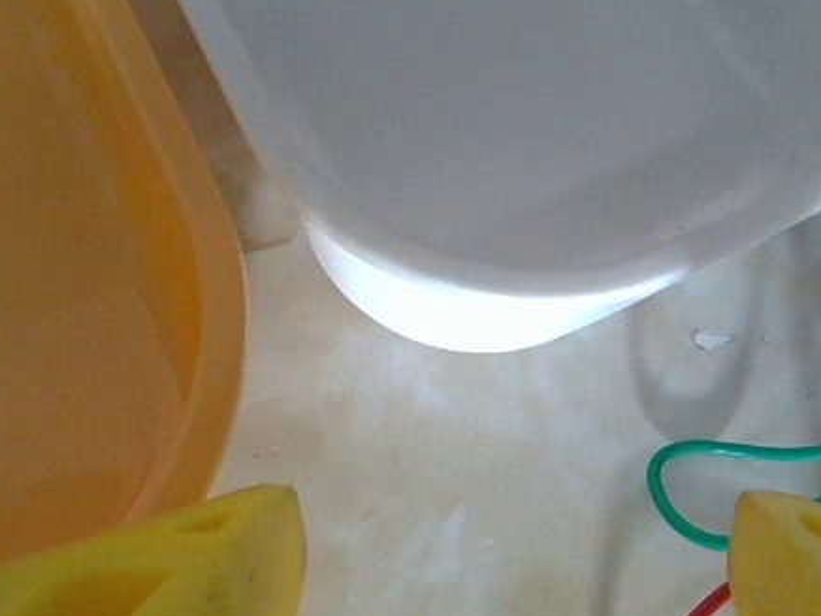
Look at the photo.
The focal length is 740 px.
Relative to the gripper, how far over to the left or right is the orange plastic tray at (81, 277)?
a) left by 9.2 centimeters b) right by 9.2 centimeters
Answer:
a)
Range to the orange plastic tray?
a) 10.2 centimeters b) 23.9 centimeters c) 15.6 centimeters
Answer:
c)
